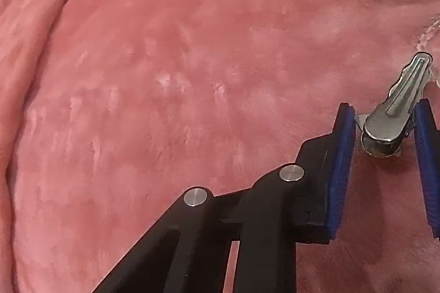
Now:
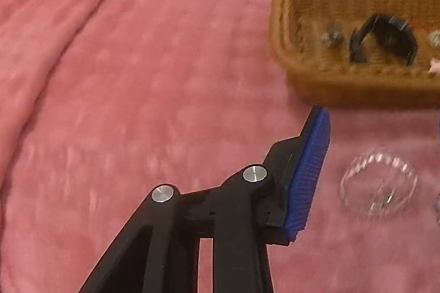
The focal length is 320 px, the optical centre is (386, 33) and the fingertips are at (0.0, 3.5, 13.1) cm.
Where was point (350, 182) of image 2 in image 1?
[429, 48]
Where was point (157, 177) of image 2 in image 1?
[171, 100]
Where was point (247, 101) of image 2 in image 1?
out of view
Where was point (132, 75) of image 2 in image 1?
out of view
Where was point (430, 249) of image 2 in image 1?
out of view
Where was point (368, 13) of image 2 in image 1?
out of view
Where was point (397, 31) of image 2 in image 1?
out of view
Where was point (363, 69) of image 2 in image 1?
out of view
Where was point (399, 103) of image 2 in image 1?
out of view
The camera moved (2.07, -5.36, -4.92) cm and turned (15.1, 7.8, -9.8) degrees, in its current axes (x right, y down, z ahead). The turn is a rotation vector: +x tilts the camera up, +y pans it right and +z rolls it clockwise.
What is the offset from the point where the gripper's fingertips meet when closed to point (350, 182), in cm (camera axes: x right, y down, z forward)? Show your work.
Same point in image 1: (429, 48)
Lens distortion: too large to triangulate
Depth by eye ≈ 21.2 cm
Right of the camera ≈ -2.6 cm
Down from the camera ≈ 10.7 cm
From the fingertips = (right, down, depth) − fingertips = (-2.6, 10.7, 21.2) − (0.0, 3.5, 13.1) = (-2.6, 7.2, 8.1) cm
Between the fingers? no
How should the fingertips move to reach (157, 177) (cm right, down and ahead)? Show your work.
Same point in image 1: (171, 100)
Lens distortion: too large to triangulate
Depth by eye ≈ 15.6 cm
Right of the camera ≈ -15.2 cm
Down from the camera ≈ 9.6 cm
From the fingertips = (right, down, depth) − fingertips = (-15.2, 9.6, 15.6) − (0.0, 3.5, 13.1) = (-15.2, 6.1, 2.5) cm
Between the fingers? no
